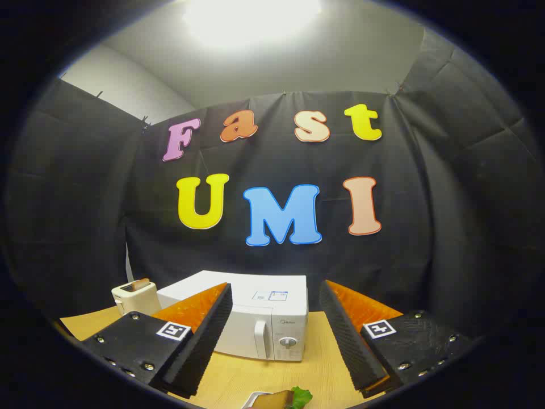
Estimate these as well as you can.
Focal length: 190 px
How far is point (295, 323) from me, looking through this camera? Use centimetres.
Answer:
30.6
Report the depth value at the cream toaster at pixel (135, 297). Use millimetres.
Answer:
472
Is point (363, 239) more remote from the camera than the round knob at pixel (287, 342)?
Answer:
yes
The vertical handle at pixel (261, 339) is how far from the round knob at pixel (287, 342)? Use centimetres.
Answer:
6.0
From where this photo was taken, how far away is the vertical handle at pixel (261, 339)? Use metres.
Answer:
0.305
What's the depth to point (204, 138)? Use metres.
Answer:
0.967
